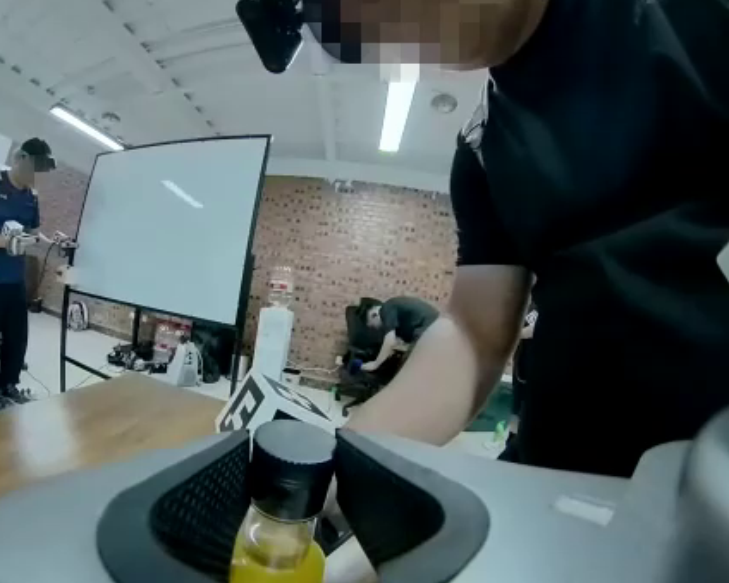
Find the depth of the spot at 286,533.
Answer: 0.08 metres
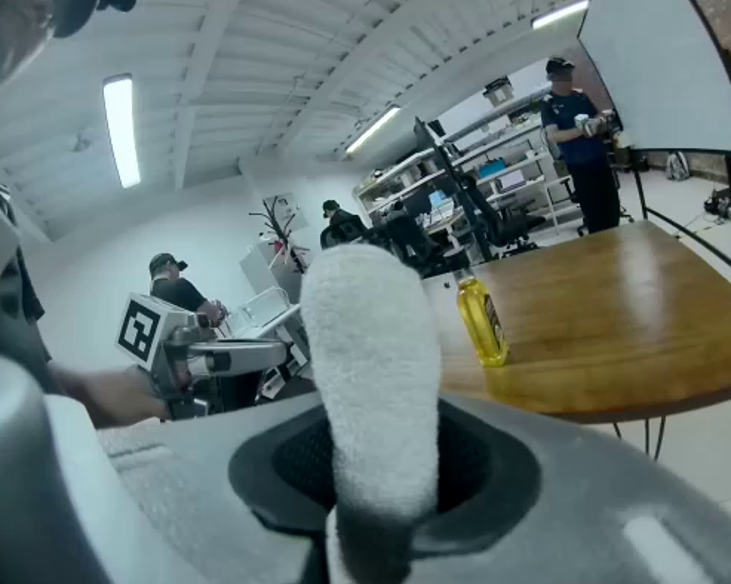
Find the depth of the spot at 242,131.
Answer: 2.22 metres
